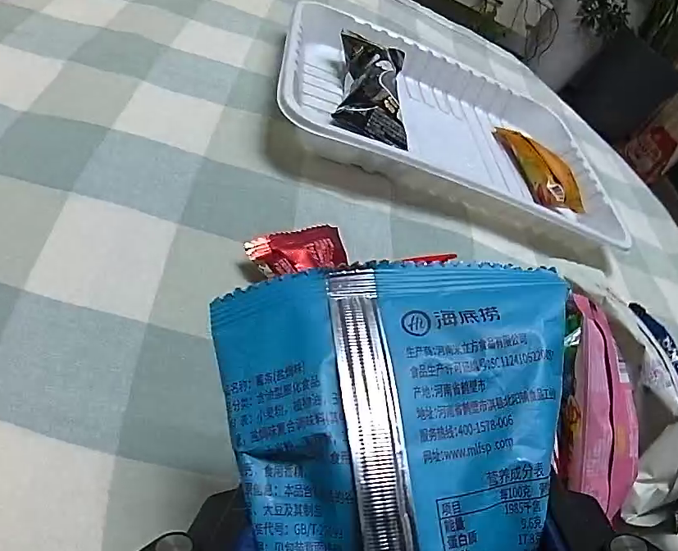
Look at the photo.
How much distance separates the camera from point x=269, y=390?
9.0 centimetres.
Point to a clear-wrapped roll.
Not in the image.
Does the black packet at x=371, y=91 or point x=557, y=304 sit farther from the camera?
The black packet at x=371, y=91.
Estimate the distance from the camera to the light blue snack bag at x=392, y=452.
8.4 centimetres.
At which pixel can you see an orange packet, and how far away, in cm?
x=548, y=169, 36.5 centimetres
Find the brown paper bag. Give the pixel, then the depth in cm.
Not in view.
